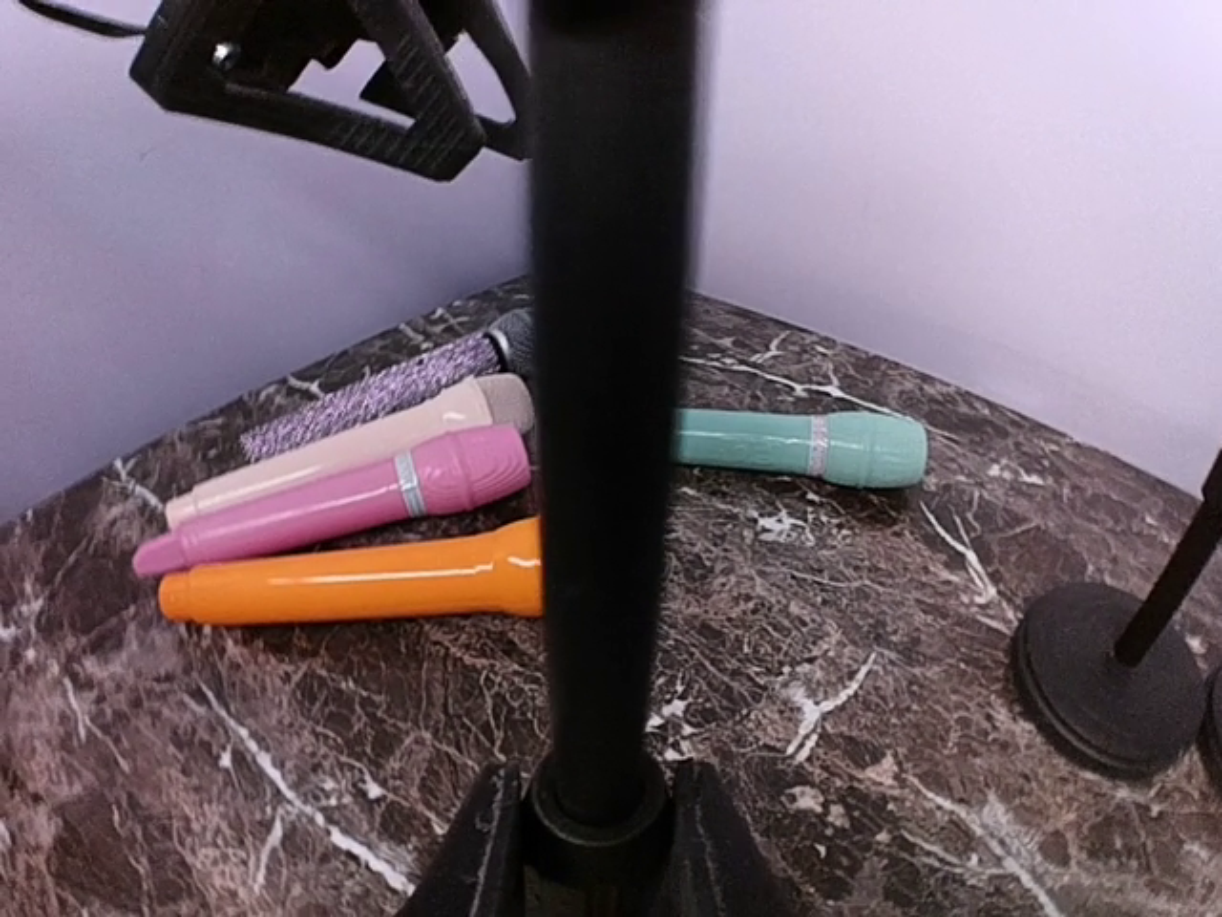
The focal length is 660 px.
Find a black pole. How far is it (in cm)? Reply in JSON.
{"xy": [613, 65], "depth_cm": 3.6}
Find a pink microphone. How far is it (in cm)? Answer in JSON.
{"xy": [455, 472], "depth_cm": 33.6}
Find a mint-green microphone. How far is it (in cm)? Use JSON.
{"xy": [854, 447], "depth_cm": 34.5}
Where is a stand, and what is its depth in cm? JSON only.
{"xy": [1110, 682], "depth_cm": 22.0}
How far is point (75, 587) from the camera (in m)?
0.307
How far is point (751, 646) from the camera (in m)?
0.283
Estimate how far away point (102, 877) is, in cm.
17.6
